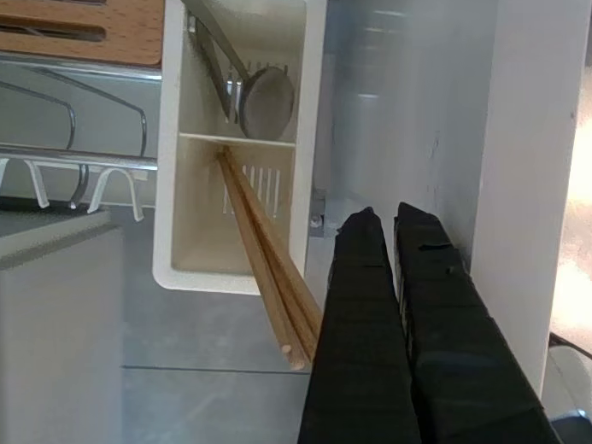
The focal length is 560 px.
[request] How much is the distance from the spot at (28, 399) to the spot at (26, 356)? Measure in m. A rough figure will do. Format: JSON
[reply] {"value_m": 0.04}
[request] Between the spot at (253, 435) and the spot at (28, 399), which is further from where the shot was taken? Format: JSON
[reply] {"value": "spot at (253, 435)"}
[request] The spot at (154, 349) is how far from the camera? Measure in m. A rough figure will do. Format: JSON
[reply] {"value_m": 0.84}
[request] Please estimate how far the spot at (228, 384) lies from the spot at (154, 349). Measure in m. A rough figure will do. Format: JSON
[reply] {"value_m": 0.12}
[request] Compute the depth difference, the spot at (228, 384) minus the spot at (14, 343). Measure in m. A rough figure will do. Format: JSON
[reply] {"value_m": 0.37}
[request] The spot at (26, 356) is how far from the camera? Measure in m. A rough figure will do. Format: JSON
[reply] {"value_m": 0.51}
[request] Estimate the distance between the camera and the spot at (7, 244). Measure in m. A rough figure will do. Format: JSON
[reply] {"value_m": 0.49}
